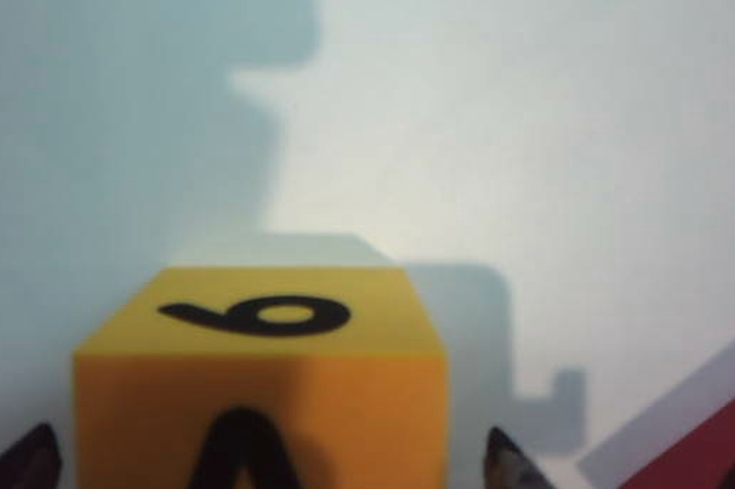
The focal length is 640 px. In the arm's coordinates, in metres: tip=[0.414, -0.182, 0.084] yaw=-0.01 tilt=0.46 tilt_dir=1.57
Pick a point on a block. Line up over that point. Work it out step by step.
Block: at (251, 397)
Spot straight below the gripper: (268, 450)
Error right in the image ≈ -0.001 m
Error up in the image ≈ 0.012 m
Image right, in the arm's axes = (cos(yaw), sin(yaw)) = (cos(-0.01), sin(-0.01)) = (1.000, -0.010)
Image up, in the arm's axes = (-sin(yaw), cos(yaw)) = (0.010, 1.000)
Move = error right · image right + error up · image up = -0.001 · (1.000, -0.010) + 0.012 · (0.010, 1.000) = (-0.001, 0.012) m
New position = tip + move = (0.414, -0.182) + (-0.001, 0.012) = (0.413, -0.170) m
Distance to move = √((-0.001)² + 0.012²) = 0.012 m
Lined up to begin with (within 0.02 m)? 0.012 < 0.02, so yes
